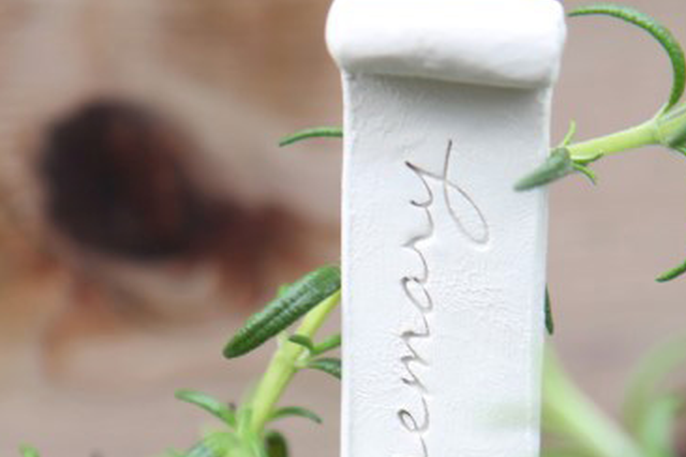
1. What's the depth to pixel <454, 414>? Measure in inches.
The depth of pixel <454, 414> is 11.4 inches.
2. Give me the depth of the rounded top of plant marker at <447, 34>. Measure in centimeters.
Relative to the camera, the rounded top of plant marker at <447, 34> sits at a depth of 27.2 centimeters.
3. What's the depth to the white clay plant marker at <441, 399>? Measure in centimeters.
The range from the camera to the white clay plant marker at <441, 399> is 28.8 centimeters.
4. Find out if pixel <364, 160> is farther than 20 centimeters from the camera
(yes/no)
yes
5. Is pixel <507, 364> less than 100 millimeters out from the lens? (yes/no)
no
